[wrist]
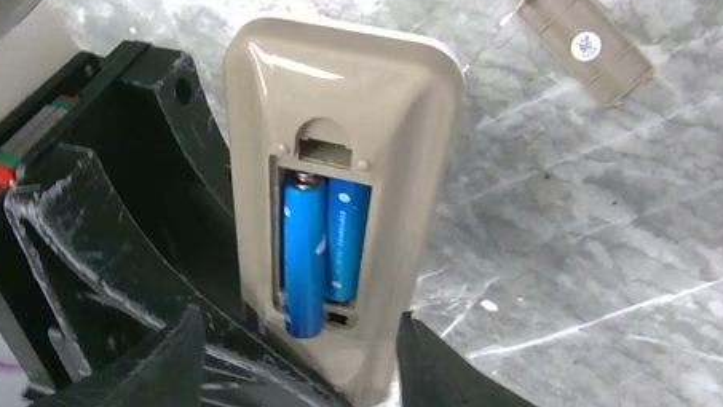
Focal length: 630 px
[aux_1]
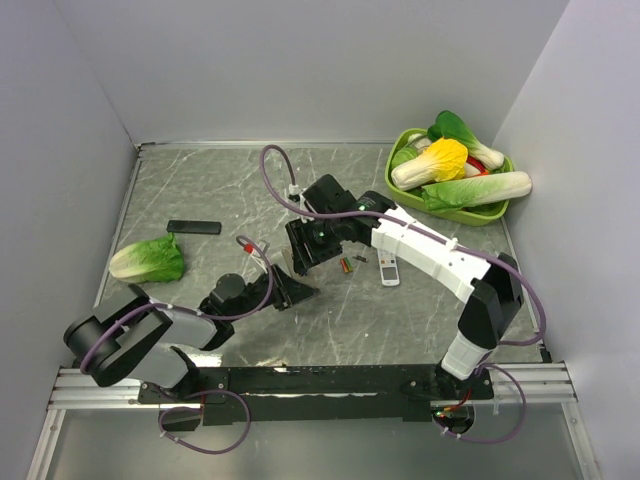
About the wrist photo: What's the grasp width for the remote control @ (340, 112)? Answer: around 0.048 m
